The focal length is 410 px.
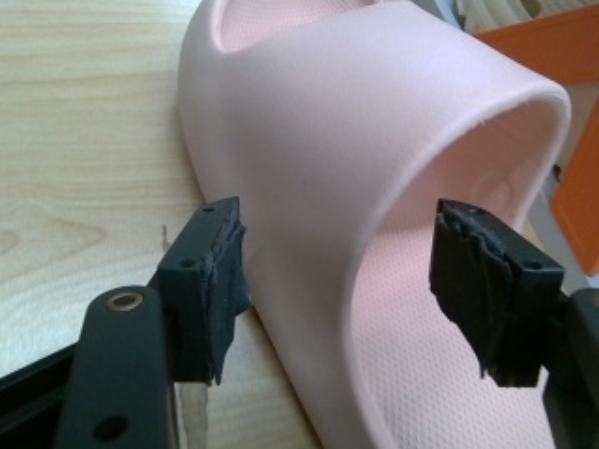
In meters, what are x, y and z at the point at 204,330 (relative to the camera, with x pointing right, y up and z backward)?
(-0.017, -0.019, -0.073)

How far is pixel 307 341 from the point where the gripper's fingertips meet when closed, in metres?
0.03

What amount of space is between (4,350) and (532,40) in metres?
0.24

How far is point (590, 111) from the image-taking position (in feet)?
0.59

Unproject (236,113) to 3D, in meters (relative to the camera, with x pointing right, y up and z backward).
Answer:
(-0.019, 0.034, -0.122)

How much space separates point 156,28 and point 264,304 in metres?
0.14

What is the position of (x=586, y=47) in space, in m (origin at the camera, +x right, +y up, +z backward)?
(0.123, 0.076, -0.173)

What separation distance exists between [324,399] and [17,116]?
14.1cm

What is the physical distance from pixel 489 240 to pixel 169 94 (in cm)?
13.9

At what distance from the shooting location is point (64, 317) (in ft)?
0.40

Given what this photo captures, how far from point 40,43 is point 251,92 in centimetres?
10.0

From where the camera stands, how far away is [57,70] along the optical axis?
6.13 inches

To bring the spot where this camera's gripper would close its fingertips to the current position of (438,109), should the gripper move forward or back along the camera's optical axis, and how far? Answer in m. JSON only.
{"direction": "back", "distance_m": 0.018}

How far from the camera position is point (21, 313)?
11.8 cm

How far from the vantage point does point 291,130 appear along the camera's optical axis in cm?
11.1

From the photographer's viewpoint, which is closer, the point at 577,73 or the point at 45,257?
the point at 45,257

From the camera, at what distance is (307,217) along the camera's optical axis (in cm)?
9.3

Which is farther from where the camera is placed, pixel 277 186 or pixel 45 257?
pixel 45 257

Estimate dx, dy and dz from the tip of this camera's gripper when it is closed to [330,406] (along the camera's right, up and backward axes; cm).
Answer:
(-0.1, -5.0, -0.3)

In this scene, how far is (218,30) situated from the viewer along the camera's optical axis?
0.14 metres

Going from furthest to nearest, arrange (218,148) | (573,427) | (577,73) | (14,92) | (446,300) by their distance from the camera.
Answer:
1. (577,73)
2. (14,92)
3. (218,148)
4. (446,300)
5. (573,427)

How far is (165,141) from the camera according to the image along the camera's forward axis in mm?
158

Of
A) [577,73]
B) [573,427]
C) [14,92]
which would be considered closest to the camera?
[573,427]

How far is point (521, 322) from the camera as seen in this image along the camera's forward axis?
73mm

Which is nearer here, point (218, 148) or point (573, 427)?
point (573, 427)

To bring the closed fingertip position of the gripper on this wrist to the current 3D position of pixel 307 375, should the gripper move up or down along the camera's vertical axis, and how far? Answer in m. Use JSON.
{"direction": "down", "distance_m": 0.042}

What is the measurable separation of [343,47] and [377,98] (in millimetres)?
24
